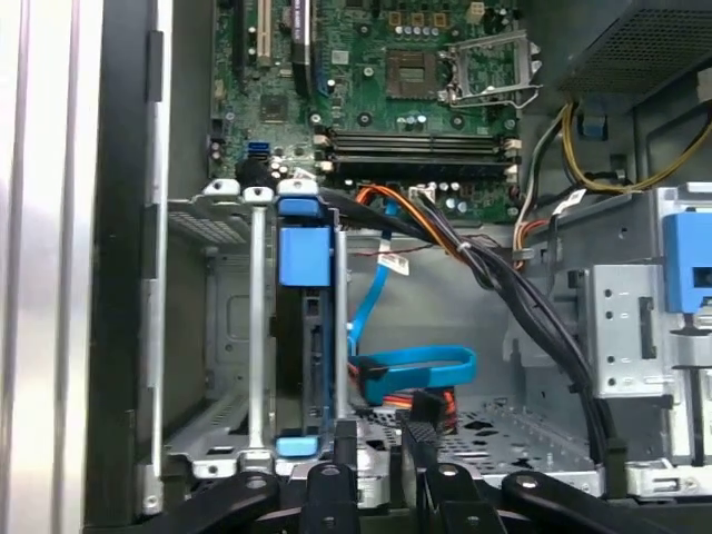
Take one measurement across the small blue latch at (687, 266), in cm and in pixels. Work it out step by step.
Real span ≈ 4.6 cm
Opposite edges: (687, 211), (687, 313)
Span in the image = 313 - 211 = 102 px
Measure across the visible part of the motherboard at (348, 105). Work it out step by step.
Real span ≈ 24.2 cm
Opposite edges: (212, 100), (516, 112)
Span in the image = sqrt((516 - 212)^2 + (112 - 100)^2) = 304 px
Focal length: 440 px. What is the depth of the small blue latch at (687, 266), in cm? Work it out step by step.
Depth = focal length * real span / span in the image = 440 * 4.6 / 102 = 19.8 cm
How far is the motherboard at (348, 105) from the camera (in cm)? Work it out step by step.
Depth = focal length * real span / span in the image = 440 * 24.2 / 304 = 35.0 cm
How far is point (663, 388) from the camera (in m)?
0.20
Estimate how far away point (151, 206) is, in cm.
18.4
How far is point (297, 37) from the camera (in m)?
0.28
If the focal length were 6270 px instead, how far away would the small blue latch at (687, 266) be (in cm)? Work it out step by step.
Depth = focal length * real span / span in the image = 6270 * 4.6 / 102 = 282.8 cm
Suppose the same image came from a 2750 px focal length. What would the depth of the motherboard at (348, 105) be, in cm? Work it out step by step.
Depth = focal length * real span / span in the image = 2750 * 24.2 / 304 = 218.9 cm
